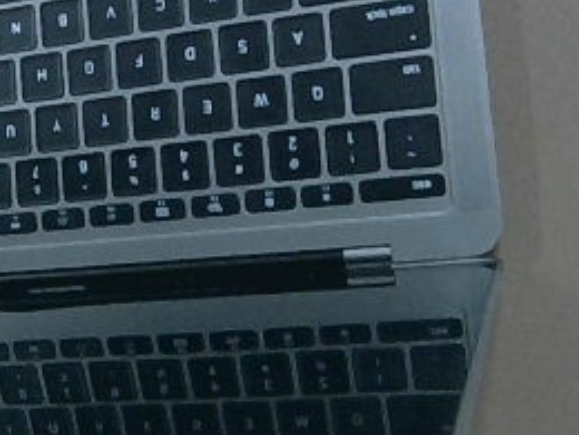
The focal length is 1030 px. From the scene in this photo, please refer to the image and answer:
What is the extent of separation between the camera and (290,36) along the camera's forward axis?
1.114 feet

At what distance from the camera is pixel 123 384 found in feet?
0.800

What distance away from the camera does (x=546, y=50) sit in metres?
0.326

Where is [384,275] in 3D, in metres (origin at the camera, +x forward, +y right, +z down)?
(0.330, 0.029, 0.018)

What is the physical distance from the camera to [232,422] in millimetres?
209

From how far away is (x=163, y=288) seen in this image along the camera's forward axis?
1.145 ft

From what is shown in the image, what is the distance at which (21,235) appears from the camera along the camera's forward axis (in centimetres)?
36.7

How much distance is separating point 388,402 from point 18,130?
0.206m

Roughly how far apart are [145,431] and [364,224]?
14.1 cm

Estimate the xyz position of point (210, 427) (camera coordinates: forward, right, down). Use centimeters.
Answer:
(20.9, -1.6, 4.2)

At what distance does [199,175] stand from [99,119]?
0.141 feet

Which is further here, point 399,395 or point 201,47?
point 201,47

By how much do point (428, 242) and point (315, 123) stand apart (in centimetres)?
5.2

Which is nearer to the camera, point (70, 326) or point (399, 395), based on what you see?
point (399, 395)

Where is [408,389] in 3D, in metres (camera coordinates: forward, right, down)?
(0.220, 0.024, 0.035)

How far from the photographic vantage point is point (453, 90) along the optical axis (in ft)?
1.072

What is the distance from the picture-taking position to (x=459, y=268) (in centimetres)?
32.4

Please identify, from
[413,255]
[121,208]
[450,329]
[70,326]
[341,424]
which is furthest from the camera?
[121,208]

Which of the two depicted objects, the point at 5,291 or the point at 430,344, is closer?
the point at 430,344

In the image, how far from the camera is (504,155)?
0.329 metres

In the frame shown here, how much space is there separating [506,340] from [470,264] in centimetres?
2.6

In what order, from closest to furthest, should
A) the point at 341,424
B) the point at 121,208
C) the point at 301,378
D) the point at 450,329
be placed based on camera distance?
the point at 341,424 < the point at 301,378 < the point at 450,329 < the point at 121,208

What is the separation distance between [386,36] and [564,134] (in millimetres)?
62
